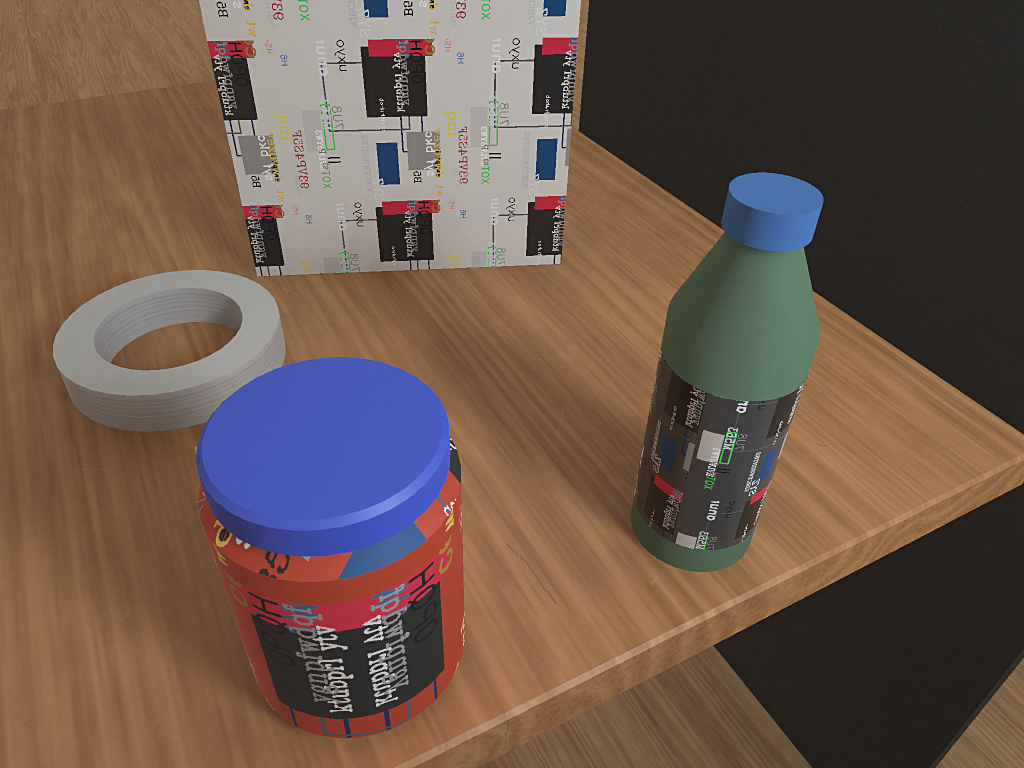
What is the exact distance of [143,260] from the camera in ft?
1.718

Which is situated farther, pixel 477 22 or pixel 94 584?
pixel 477 22

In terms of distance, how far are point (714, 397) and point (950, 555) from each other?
1.802 ft

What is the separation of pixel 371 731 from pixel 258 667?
0.045 meters

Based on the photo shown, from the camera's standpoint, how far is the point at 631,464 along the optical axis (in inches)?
15.35

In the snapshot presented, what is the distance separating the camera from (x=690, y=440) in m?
0.298

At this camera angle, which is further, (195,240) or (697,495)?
(195,240)

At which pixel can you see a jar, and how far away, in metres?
(338, 540), 0.214 metres

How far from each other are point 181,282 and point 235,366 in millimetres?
93

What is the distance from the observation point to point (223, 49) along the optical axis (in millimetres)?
421

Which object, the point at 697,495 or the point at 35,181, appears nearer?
the point at 697,495

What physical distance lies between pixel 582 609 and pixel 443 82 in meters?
0.297

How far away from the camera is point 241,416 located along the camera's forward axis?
0.240m

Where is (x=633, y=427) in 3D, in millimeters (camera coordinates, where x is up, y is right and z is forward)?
(-23, 63, 410)

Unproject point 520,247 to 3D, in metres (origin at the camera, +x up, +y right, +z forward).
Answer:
(0.090, 0.006, 0.520)

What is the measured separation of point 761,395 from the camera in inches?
10.91

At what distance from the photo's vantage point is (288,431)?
0.235 metres

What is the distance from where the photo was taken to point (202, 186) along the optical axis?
0.608 m
